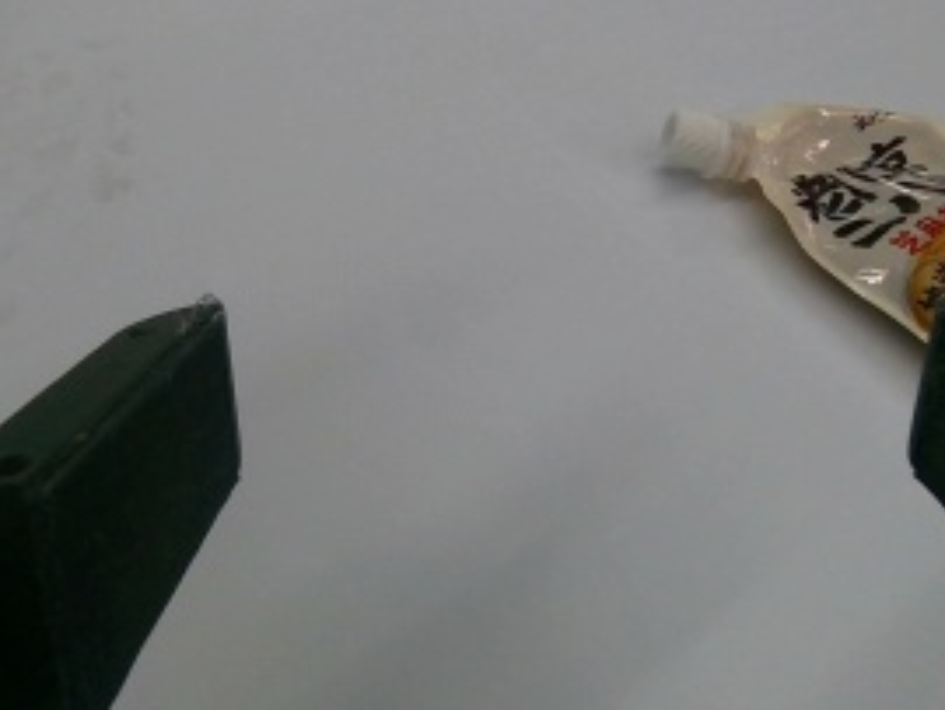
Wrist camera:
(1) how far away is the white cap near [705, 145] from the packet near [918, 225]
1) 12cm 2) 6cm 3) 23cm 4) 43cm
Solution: 2) 6cm
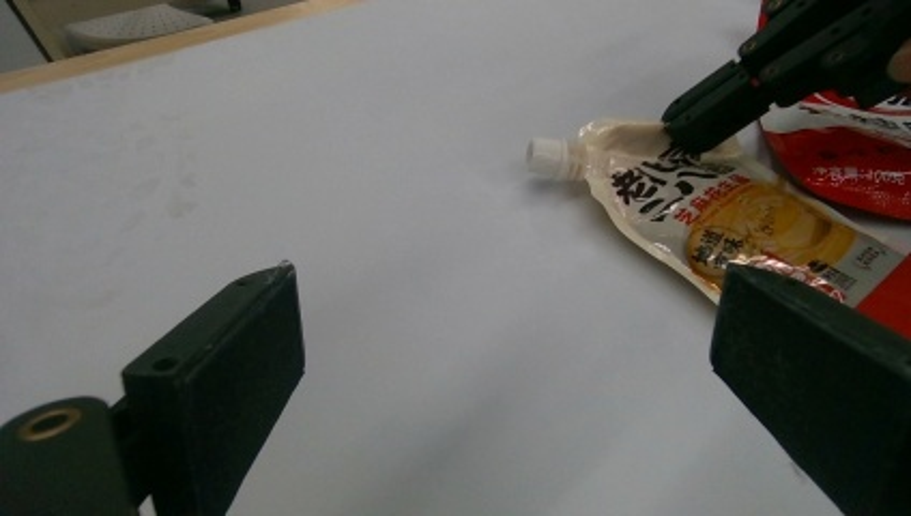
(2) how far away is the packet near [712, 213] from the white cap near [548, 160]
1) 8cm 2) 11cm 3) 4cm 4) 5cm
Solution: 1) 8cm
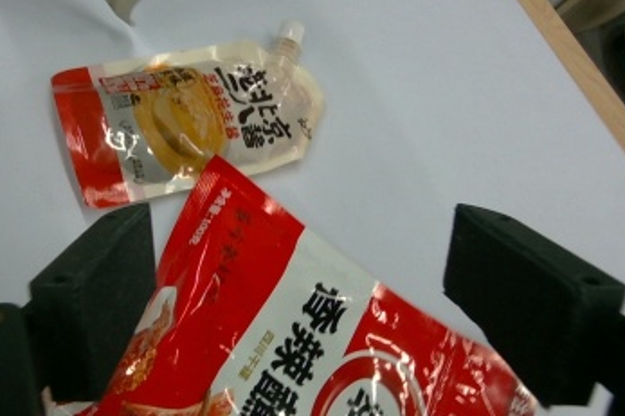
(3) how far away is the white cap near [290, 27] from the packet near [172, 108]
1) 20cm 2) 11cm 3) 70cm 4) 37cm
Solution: 2) 11cm
